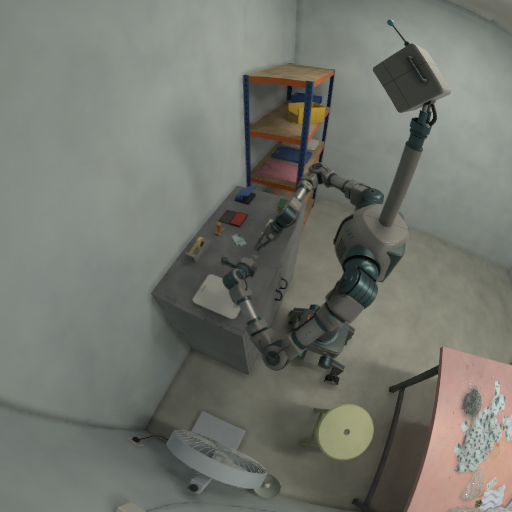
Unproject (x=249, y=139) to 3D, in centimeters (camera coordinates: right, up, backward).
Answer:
(-4.3, 77.6, -149.8)

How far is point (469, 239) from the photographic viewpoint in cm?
224.4

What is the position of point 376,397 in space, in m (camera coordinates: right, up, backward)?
(0.913, -1.072, -1.474)

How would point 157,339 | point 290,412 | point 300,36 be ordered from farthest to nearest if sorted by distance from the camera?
point 300,36
point 290,412
point 157,339

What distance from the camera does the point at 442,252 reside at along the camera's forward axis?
7.779 feet

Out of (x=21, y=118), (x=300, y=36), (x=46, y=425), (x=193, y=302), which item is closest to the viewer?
(x=21, y=118)

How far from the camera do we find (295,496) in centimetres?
104.4

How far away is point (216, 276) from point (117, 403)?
91.2cm

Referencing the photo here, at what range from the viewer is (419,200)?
2.299 m

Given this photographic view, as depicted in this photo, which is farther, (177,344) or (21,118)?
(177,344)

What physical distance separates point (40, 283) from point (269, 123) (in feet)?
5.282

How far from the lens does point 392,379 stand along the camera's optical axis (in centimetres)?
154.9

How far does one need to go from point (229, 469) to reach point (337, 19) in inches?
123.43

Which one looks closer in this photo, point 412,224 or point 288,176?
point 288,176

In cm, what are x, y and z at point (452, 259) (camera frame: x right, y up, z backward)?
(239.9, -4.3, -230.0)

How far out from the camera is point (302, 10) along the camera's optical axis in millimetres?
1363

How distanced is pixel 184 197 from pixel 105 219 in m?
0.473

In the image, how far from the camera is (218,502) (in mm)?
682

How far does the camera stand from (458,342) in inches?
65.47

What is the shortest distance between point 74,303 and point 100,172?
1.490ft

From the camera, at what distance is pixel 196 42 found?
2.414 feet

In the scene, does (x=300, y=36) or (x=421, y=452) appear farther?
(x=300, y=36)

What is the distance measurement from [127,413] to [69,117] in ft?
4.922
